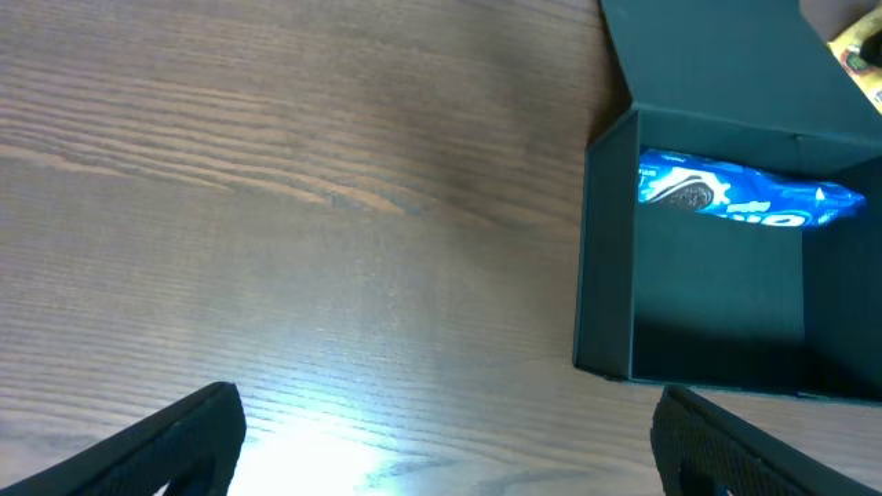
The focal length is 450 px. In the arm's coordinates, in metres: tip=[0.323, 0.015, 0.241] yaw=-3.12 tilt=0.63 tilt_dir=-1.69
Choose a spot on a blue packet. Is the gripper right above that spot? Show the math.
Blue packet: at (693, 183)
Spot straight below the gripper: (407, 347)
Offset right in the picture ≈ 0.207 m
Offset up in the picture ≈ 0.121 m
Picture right, in the arm's axes = (cos(yaw), sin(yaw)) = (cos(-3.12), sin(-3.12)) = (-1.000, -0.022)
Picture up, in the arm's axes = (-sin(yaw), cos(yaw)) = (0.022, -1.000)
Move = offset right × picture right + offset up × picture up = 0.207 × (-1.000, -0.022) + 0.121 × (0.022, -1.000) = (-0.204, -0.126) m
New position = tip + move = (0.323, 0.015) + (-0.204, -0.126) = (0.119, -0.111) m
Distance to move = √((-0.204)² + (-0.126)²) = 0.240 m
Lined up (within 0.02 m)? 0.240 ≥ 0.02, so no
